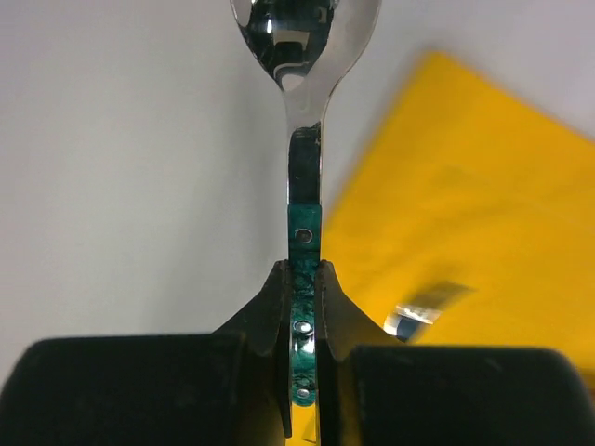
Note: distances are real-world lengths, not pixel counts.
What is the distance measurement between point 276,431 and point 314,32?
9.9 centimetres

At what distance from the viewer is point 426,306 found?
9.38 inches

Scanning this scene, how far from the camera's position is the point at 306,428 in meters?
0.281

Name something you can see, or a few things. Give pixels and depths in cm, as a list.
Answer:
- spoon (302, 56): 10.5 cm

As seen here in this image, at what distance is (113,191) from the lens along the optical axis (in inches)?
8.03

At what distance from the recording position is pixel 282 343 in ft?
0.239

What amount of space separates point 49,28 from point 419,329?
26.9 cm

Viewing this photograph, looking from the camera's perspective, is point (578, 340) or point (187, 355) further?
point (578, 340)

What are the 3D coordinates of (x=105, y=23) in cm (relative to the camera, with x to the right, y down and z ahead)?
(-9.3, -9.4, 16.9)

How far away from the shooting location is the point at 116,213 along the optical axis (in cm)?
20.9

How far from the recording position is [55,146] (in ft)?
0.633

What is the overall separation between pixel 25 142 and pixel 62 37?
0.197 feet

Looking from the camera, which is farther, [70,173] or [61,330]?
[61,330]

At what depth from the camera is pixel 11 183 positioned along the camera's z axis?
0.660ft

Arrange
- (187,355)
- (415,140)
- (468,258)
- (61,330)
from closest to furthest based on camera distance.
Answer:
(187,355)
(415,140)
(468,258)
(61,330)

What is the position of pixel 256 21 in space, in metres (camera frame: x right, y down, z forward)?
(-0.013, -0.057, 0.101)

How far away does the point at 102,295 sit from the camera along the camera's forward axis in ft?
0.764
